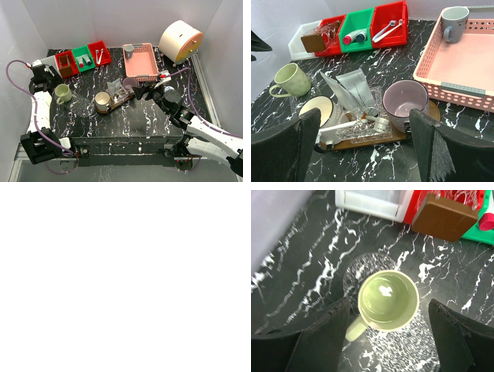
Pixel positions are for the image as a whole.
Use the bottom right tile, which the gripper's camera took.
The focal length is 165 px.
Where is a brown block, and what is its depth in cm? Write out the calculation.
Location: (444, 217)
Edge pixels: (417, 210), (472, 226)
Size in the image = sqrt((472 - 417)^2 + (226 - 210)^2) = 57 px
Physical size ≈ 8.1 cm
Distance = focal length * physical size / size in the image = 165 * 8.1 / 57 = 23.4 cm
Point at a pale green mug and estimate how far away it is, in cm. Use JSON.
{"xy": [388, 300], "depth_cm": 27.6}
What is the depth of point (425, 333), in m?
0.339
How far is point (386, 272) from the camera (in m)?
0.232
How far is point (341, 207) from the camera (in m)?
0.305
